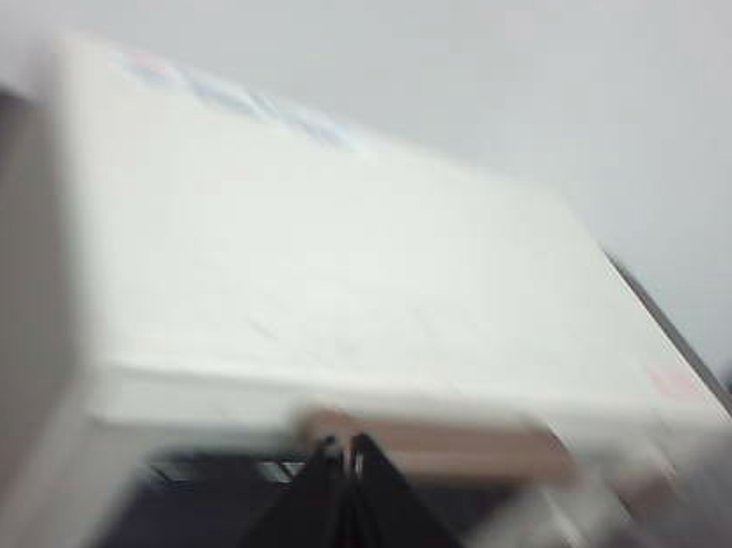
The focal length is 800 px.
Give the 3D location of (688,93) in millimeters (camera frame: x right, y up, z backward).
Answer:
(411, 231, -1038)

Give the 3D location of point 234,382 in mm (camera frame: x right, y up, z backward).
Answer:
(-44, -36, -267)

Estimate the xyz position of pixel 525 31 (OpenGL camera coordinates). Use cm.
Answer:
(16.9, 25.8, -85.7)

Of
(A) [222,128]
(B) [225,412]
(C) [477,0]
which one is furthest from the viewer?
(C) [477,0]

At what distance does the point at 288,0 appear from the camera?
71.9cm

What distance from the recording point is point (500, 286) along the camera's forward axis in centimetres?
41.6

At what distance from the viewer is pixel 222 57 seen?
73.5cm

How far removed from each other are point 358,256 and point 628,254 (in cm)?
99.1

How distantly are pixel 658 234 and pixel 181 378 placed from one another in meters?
1.12

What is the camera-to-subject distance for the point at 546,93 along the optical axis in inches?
36.96

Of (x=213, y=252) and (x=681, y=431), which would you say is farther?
(x=681, y=431)

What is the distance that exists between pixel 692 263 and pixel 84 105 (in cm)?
121.7

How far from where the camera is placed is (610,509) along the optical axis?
478 millimetres

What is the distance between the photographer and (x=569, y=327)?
0.42 metres

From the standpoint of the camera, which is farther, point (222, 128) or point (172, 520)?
point (222, 128)

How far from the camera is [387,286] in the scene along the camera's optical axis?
1.163 feet

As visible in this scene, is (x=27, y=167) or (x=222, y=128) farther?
(x=222, y=128)

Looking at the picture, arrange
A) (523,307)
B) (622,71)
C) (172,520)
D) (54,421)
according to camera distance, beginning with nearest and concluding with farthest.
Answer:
(54,421)
(172,520)
(523,307)
(622,71)

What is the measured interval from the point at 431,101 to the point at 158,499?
25.66 inches

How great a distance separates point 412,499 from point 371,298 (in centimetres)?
24.2

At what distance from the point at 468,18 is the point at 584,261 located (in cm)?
39.7

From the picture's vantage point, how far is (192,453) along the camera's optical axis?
0.29m

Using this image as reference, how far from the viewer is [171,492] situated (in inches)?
12.08
